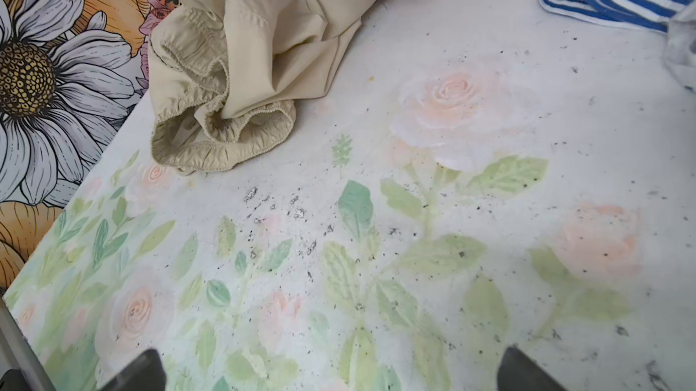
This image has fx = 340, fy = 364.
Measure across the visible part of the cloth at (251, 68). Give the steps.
Physical size ≈ 15.2 cm
Edges: (166, 18), (301, 98)
Size in pixels = √((301 − 166)² + (98 − 18)²) = 157 px
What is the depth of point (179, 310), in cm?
32.2
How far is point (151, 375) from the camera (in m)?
0.086
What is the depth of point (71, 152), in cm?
57.9
